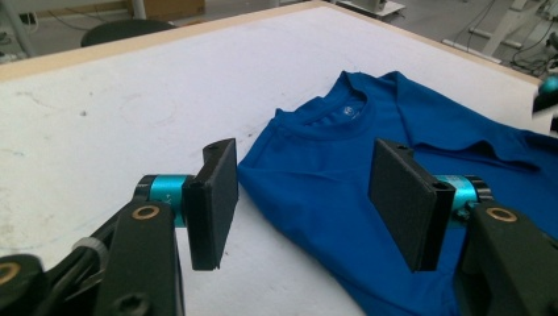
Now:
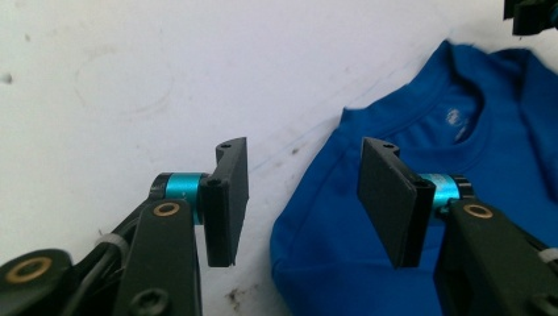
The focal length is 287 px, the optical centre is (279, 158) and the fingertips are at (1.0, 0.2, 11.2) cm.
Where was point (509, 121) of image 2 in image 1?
[388, 112]
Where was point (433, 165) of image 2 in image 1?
[334, 134]
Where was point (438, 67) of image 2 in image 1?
[342, 87]
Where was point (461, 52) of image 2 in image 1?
[353, 76]
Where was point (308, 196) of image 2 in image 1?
[257, 152]
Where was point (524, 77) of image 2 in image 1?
[396, 87]
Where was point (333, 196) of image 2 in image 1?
[272, 152]
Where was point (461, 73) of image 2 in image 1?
[354, 88]
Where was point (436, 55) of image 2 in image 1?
[339, 81]
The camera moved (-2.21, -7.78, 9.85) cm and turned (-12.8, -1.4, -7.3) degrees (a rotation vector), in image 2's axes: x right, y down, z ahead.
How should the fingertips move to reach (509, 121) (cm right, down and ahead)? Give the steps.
Match in image 1: (388, 112)
Lens distortion: small
With the camera's turn undone = (388, 112) rotated by (12.8, 1.4, 7.3) degrees = (412, 58)
Parallax in x = 412 - 509 = -97 px
Pixels from centre = 412 - 279 = 133 px
Depth = (focal length * move right - pixels from centre * move ahead) / parallax = (287 * (-2.21) - 133 * 9.85) / (-97) = (-634.27 - 1310.05) / (-97) = -1944.32 / (-97) = 20.0 cm
Right of the camera: about 16.3 cm
Down from the camera: about -2.6 cm
Offset = (right, down, depth) - fingertips = (16.3, -2.6, 20.0) - (1.0, 0.2, 11.2) = (15.3, -2.8, 8.8) cm
Between the fingers? no
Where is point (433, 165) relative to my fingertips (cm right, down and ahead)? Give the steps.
Match in image 1: (334, 134)
Lens distortion: small
With the camera's turn undone = (334, 134) rotated by (12.8, 1.4, 7.3) degrees = (351, 75)
Parallax in y = 75 - 165 = -90 px
Pixels from centre = 75 - 158 = -83 px
Depth = (focal length * move down - pixels from centre * move ahead) / parallax = (287 * (-7.78) - (-83) * 9.85) / (-90) = (-2232.86 - (-817.55)) / (-90) = -1415.31 / (-90) = 15.7 cm
Right of the camera = (x - centre x) * depth / focal length = (433 - 279) * 15.7 / 287 = 8.4 cm
Down from the camera = (y - centre y) * depth / focal length = (165 - 158) * 15.7 / 287 = 0.4 cm
Offset = (right, down, depth) - fingertips = (8.4, 0.4, 15.7) - (1.0, 0.2, 11.2) = (7.4, 0.2, 4.5) cm
Between the fingers? no
